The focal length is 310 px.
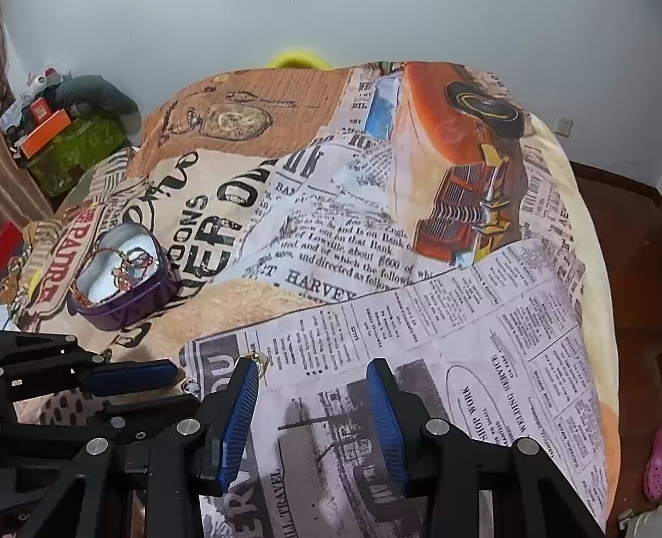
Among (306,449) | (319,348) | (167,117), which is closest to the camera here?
(306,449)

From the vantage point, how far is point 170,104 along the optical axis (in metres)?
0.503

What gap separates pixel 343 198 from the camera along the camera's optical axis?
0.322 metres

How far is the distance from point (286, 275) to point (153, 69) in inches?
62.16

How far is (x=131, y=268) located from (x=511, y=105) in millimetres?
609

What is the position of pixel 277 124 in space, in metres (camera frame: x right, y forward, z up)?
(-0.088, 0.498, 0.253)

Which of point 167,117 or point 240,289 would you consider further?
point 167,117

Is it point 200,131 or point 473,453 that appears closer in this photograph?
point 473,453

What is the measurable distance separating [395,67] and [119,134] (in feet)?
5.200

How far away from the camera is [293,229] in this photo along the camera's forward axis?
25.3 centimetres

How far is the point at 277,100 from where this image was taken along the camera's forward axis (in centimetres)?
55.4

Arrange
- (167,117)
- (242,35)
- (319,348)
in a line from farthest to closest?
1. (242,35)
2. (167,117)
3. (319,348)

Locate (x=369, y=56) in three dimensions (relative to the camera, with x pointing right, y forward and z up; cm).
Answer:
(17.1, 105.8, 86.9)

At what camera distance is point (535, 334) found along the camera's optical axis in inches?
7.65

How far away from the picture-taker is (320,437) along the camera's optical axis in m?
0.147

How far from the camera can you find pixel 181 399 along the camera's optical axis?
13.5 cm

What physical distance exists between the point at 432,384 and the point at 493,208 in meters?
0.270

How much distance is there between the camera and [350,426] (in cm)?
15.5

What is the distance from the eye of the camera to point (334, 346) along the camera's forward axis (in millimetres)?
191

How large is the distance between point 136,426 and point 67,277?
0.261 meters

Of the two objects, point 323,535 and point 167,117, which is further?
point 167,117

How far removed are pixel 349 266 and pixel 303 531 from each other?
0.172m

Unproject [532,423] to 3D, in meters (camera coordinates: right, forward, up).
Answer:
(0.134, 0.155, -0.097)
